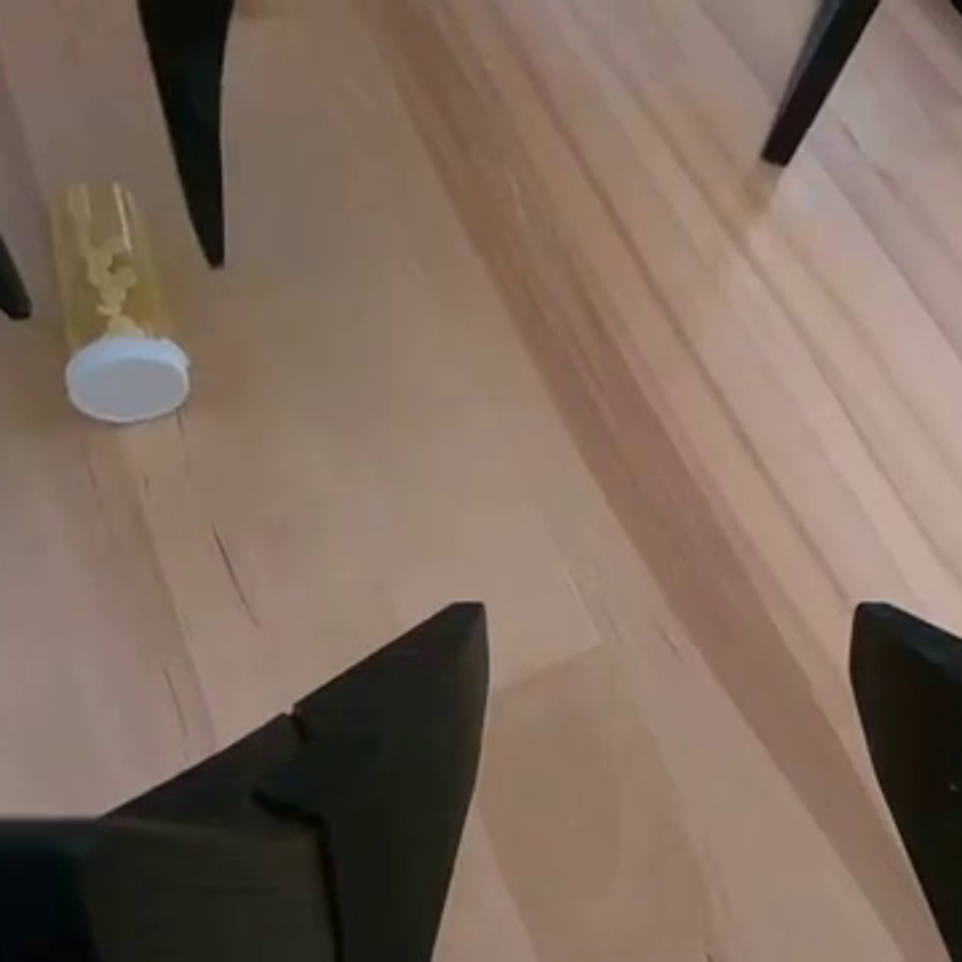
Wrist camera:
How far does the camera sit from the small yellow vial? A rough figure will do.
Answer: about 208 mm
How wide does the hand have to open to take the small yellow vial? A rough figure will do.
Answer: about 24 mm
